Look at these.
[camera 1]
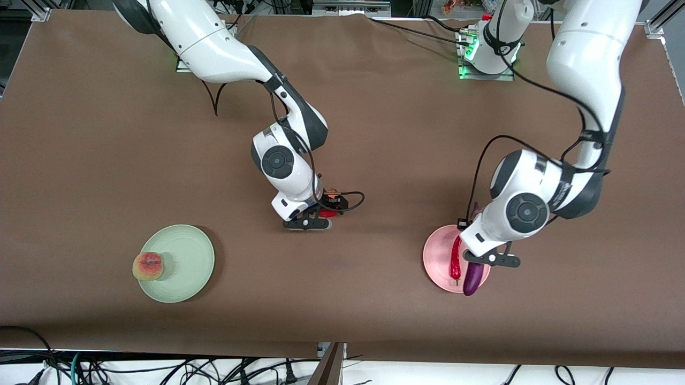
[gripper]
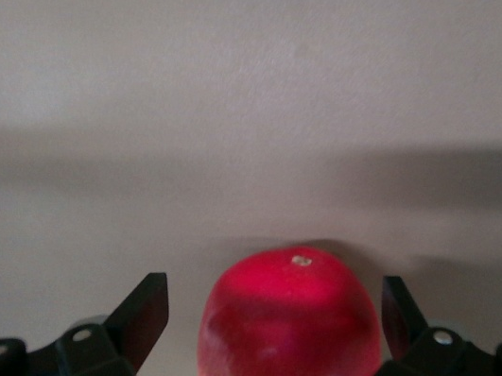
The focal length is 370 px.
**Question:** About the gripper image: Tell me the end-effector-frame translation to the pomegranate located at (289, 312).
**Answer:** The pomegranate located at (289, 312) is 0.6 centimeters right, 0.0 centimeters down and 2.3 centimeters back.

